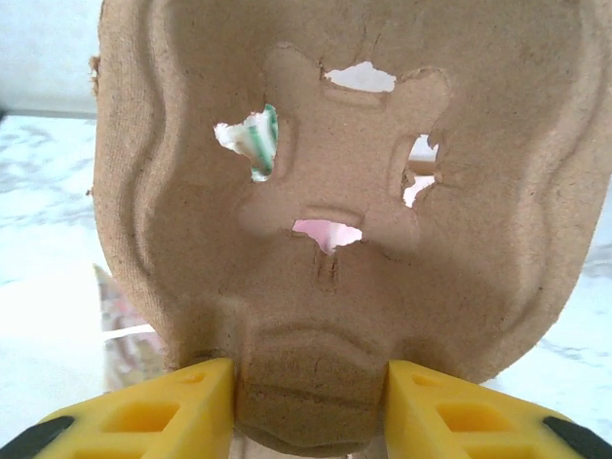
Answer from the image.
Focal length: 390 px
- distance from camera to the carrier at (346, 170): 0.098m
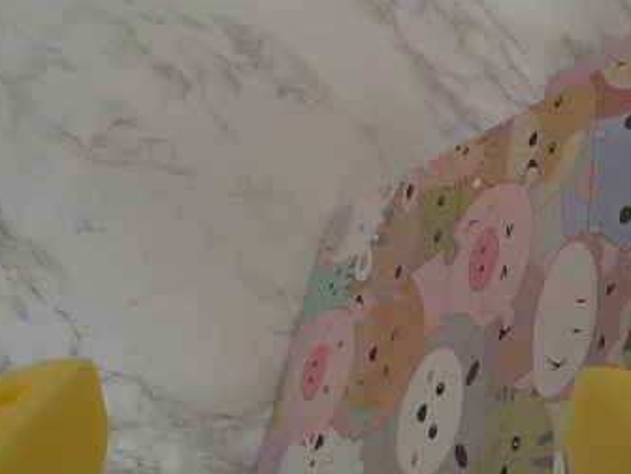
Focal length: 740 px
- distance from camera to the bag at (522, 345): 0.252m
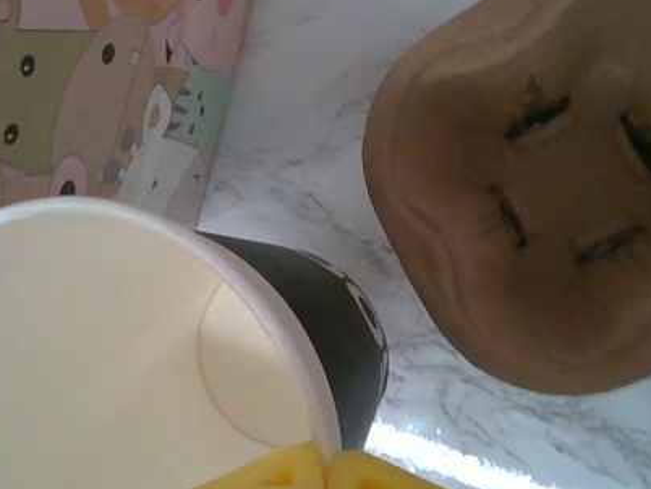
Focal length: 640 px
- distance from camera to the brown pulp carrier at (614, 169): 0.195m
